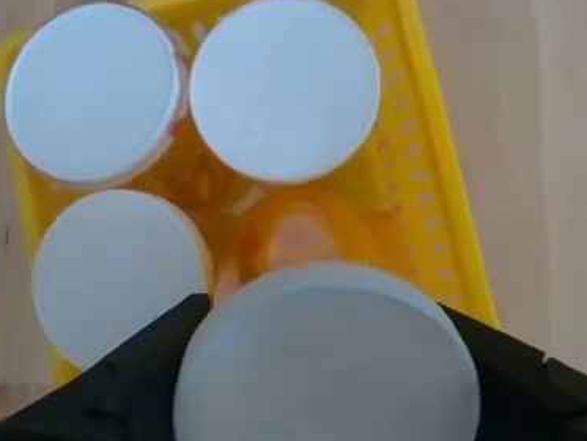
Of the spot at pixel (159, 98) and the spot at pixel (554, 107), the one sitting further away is the spot at pixel (554, 107).
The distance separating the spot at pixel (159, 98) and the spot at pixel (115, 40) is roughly 1.9 cm.
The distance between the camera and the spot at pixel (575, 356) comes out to 18.0 cm.
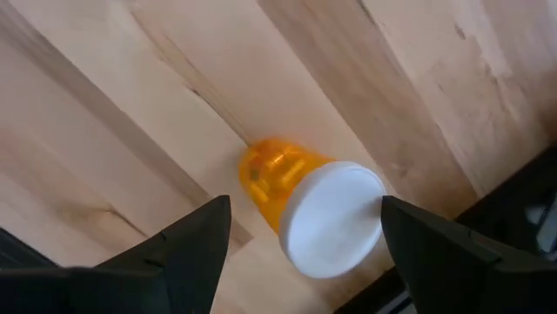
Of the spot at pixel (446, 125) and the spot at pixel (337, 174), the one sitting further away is the spot at pixel (446, 125).
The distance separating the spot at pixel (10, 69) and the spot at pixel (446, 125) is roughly 23.3 cm.
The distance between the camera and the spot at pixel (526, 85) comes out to 17.2 cm.
